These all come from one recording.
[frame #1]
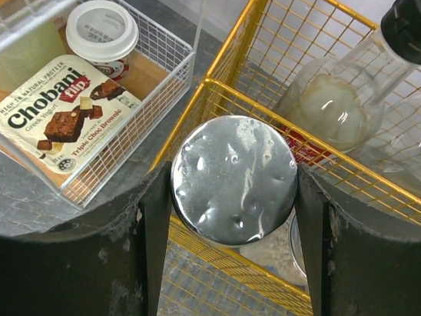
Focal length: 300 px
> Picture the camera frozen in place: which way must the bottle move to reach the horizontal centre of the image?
left
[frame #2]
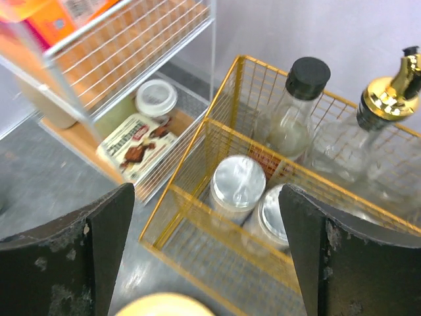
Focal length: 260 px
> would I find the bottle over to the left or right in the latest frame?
right
